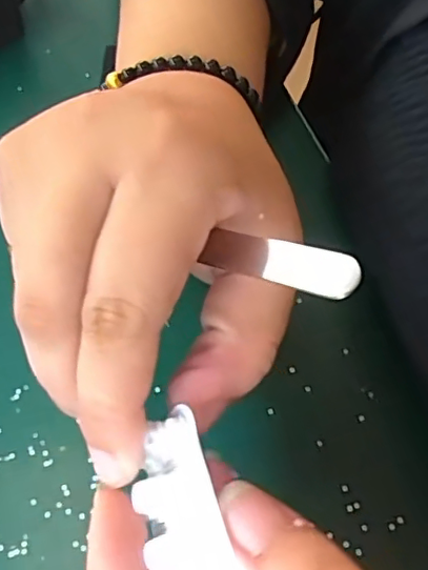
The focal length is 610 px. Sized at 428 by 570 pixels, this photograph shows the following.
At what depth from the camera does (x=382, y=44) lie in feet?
0.824

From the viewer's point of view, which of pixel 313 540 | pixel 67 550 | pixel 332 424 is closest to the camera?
pixel 313 540

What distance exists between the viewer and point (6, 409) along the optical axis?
226mm

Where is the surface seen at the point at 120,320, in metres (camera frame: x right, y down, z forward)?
(-0.021, 0.008, 0.137)

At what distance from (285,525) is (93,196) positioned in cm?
8.4

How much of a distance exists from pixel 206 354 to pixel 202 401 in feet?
0.038

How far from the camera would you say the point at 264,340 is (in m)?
0.165

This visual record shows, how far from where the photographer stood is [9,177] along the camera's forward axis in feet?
0.533

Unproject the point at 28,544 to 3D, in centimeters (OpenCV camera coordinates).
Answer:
(-6.3, 8.7, 20.9)

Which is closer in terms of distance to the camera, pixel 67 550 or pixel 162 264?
pixel 162 264

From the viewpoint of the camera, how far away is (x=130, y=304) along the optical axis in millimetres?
137

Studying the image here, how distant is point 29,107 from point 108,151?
17.2cm

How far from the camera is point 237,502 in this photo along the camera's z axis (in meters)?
0.143

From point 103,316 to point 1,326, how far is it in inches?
4.66

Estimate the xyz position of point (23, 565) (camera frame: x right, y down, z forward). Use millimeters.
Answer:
(-63, 92, 206)

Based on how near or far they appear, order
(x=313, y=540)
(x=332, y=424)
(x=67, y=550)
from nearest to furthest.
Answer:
(x=313, y=540) < (x=67, y=550) < (x=332, y=424)

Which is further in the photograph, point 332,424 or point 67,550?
point 332,424

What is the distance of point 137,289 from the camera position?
13.7 cm

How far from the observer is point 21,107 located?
287 mm

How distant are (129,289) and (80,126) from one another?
0.041 metres

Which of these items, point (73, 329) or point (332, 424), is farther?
point (332, 424)

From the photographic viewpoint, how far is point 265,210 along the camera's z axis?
0.169m

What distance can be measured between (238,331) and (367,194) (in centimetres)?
10.8
